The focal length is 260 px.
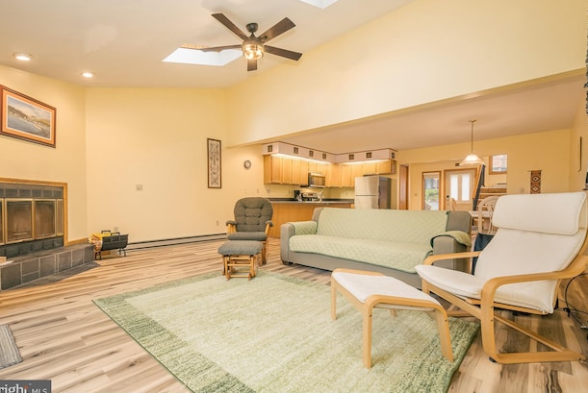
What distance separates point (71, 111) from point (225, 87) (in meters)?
2.84

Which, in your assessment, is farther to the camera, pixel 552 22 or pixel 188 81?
pixel 188 81

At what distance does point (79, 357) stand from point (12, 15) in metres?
3.25

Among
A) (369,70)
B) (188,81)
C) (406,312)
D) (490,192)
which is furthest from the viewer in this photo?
(490,192)

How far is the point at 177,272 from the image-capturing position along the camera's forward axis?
339 centimetres

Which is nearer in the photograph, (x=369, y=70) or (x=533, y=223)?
(x=533, y=223)

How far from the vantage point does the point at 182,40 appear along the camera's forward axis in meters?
3.43

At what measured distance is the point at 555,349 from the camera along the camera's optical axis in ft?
5.39

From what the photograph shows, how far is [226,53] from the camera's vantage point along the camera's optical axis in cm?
432

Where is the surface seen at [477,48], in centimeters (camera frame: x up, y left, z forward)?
(153, -190, 272)

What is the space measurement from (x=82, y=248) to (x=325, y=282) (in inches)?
140

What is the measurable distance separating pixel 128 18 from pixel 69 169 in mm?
2736

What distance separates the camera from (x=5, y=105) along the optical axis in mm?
3301

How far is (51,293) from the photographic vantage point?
2.66 meters

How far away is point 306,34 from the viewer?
3.69m

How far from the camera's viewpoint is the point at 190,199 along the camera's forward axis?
5597 mm

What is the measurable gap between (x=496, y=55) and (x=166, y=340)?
3.84 m

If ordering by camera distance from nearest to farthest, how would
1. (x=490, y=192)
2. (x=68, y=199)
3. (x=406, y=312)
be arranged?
(x=406, y=312) → (x=68, y=199) → (x=490, y=192)

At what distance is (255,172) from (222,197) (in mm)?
1175

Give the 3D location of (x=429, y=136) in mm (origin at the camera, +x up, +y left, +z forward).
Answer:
(1400, -3183, 6157)

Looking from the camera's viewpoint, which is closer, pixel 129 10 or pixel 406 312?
pixel 406 312

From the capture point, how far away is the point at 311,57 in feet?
13.9

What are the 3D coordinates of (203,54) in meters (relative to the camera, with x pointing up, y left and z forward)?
(2.35, 1.49, 4.30)
